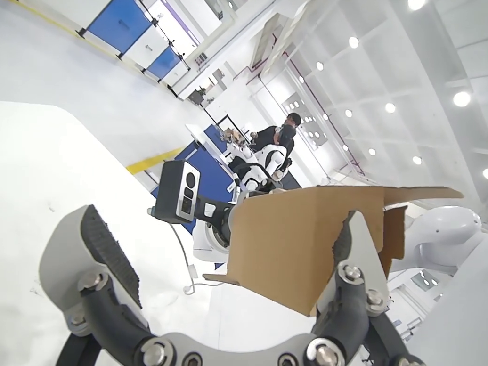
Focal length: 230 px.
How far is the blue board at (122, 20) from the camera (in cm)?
368.9
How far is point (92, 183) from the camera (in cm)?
46.7
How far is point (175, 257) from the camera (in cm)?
54.4
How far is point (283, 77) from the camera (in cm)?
639.4
